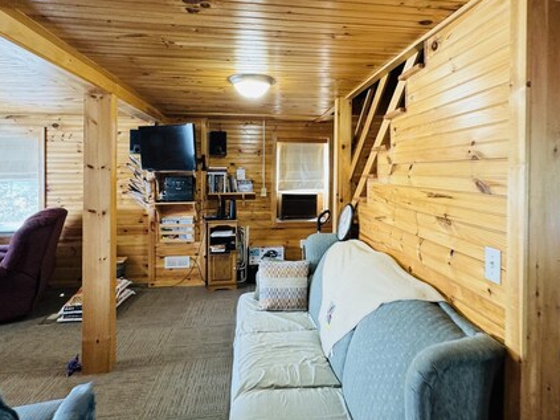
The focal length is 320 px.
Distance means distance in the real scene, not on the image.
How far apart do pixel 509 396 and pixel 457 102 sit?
3.76ft

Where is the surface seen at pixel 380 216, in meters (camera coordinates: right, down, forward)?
(0.76, 0.03, 2.28)

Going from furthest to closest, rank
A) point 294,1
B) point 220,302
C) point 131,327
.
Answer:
point 220,302, point 131,327, point 294,1

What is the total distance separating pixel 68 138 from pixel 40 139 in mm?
337

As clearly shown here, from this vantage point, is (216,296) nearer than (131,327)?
No

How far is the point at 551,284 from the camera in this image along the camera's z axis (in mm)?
1010

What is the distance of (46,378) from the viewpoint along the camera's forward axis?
2696 millimetres

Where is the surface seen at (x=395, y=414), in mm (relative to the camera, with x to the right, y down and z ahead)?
(435, 734, 1225)

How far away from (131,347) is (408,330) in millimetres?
2542

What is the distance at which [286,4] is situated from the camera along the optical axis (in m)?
1.30

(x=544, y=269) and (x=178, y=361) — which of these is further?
(x=178, y=361)

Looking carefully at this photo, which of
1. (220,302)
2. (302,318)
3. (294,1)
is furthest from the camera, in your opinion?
(220,302)

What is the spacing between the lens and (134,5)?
4.51 ft

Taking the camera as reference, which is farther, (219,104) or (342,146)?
(219,104)

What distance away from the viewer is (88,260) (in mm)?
2592

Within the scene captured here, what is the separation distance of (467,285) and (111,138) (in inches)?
99.4

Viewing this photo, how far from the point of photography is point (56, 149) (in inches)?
178

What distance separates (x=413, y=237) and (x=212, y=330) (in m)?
2.29

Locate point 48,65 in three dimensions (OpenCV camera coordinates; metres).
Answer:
(-1.27, -0.82, 1.80)

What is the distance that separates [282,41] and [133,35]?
0.82 metres

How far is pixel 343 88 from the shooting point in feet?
9.02

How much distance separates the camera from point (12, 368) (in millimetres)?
2827

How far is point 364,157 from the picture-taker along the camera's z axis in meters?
3.30
